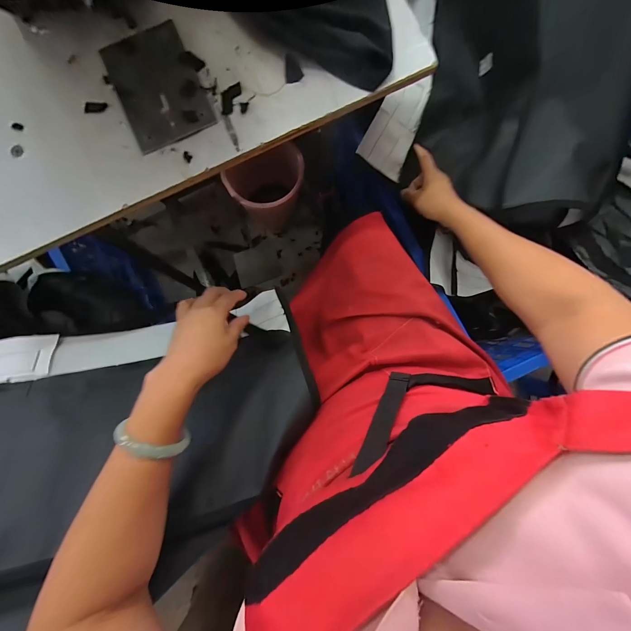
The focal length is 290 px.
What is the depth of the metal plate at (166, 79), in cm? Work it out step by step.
Edge pixels: (133, 34), (182, 140)
Actual size ≈ 13.5 cm
Apparent size = √((182 - 133)² + (140 - 34)²) = 117 px
Depth = focal length × actual size / apparent size = 290 × 13.5 / 117 = 33.5 cm
